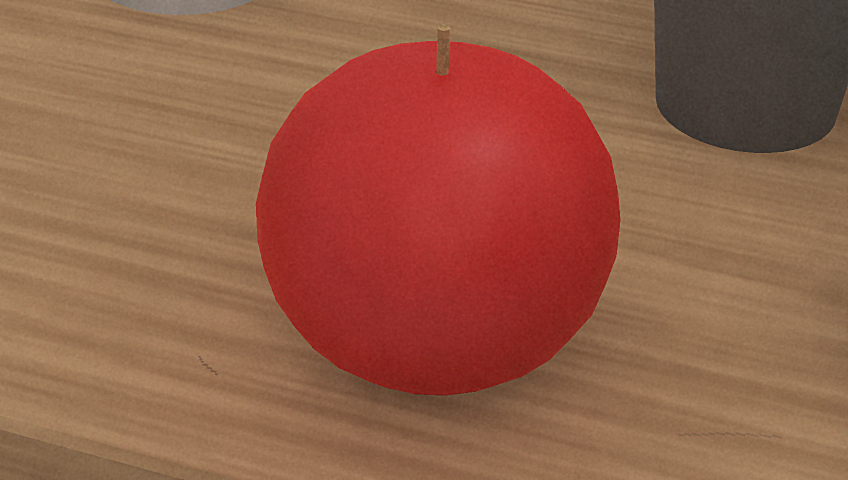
The range from the camera to the surface at 682,47 is 439 millimetres.
The range from the camera to the surface at 266,228 is 344 millimetres.
The range from the camera to the surface at 690,127 is 452 millimetres.
The range from the camera to the surface at 681,30 is 436 millimetres.
The range from the camera to the surface at 564,189 is 330 millimetres.
